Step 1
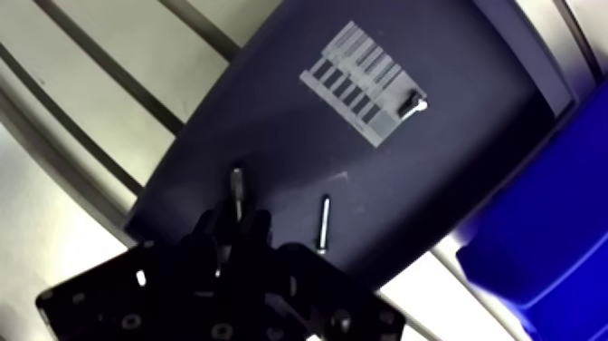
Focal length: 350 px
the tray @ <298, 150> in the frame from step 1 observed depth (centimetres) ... 17
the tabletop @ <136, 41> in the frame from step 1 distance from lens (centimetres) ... 16
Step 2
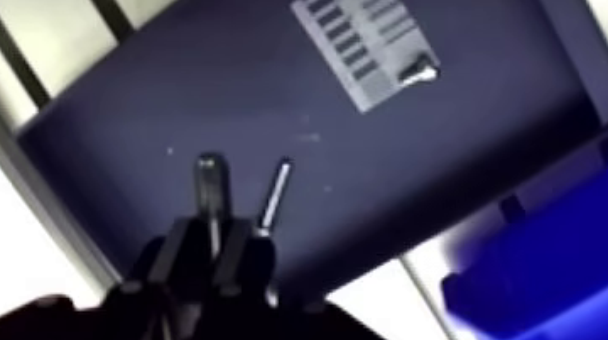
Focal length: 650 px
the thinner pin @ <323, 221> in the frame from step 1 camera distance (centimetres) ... 18
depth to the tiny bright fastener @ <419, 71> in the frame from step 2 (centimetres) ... 24
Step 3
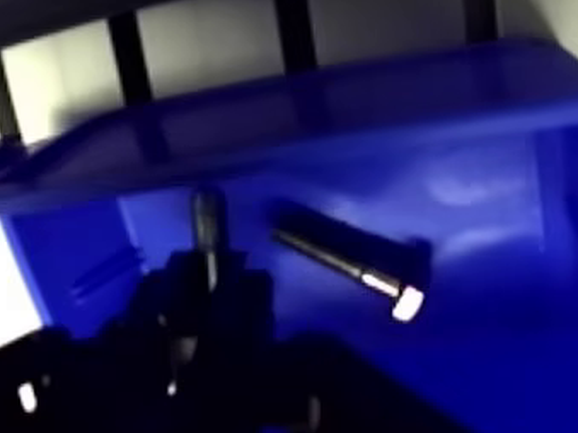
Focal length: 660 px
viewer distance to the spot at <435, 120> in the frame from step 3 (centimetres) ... 10
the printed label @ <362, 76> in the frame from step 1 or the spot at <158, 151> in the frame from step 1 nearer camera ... printed label @ <362, 76> in the frame from step 1
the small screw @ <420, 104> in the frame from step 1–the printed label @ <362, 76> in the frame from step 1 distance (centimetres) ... 3
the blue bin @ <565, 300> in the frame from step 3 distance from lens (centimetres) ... 18
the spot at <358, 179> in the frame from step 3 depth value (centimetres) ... 18
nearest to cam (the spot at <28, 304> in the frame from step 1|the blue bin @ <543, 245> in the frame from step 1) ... blue bin @ <543, 245> in the frame from step 1
